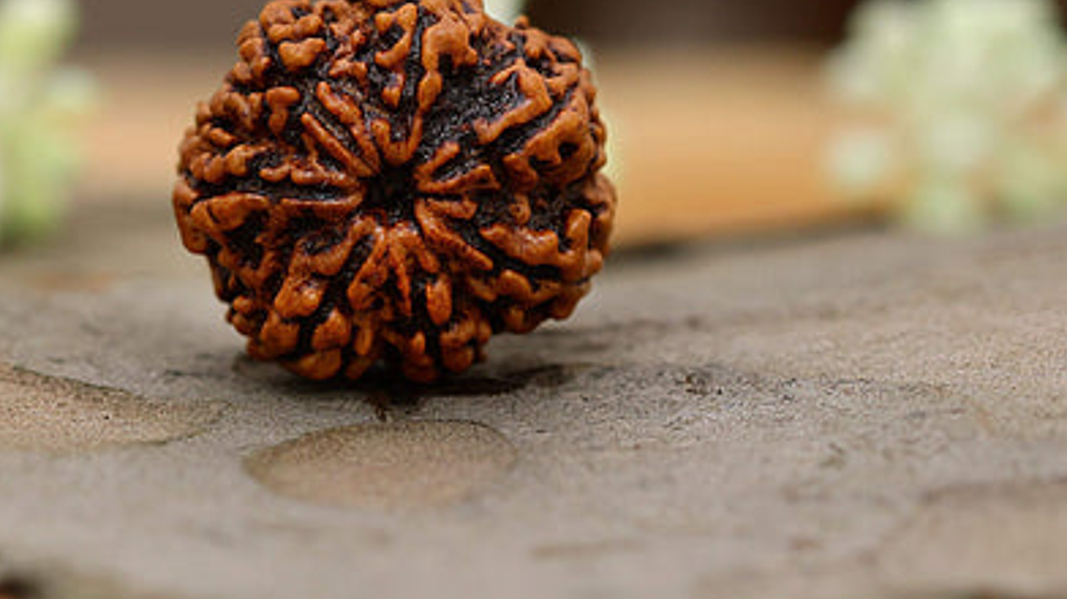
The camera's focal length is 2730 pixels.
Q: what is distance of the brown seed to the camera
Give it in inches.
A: 4.9 inches
